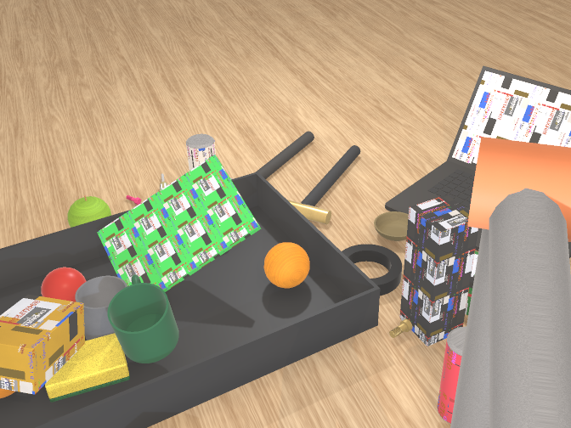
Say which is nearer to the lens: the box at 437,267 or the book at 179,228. The box.
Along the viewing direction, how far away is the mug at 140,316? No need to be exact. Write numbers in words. One hundred one centimetres.
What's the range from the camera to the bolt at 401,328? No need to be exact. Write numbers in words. One hundred two centimetres.
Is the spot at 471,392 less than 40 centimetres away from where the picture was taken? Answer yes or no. No.
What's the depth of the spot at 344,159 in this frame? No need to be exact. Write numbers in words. One hundred forty-three centimetres.
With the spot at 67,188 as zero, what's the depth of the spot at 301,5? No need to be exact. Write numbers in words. Ninety-eight centimetres.
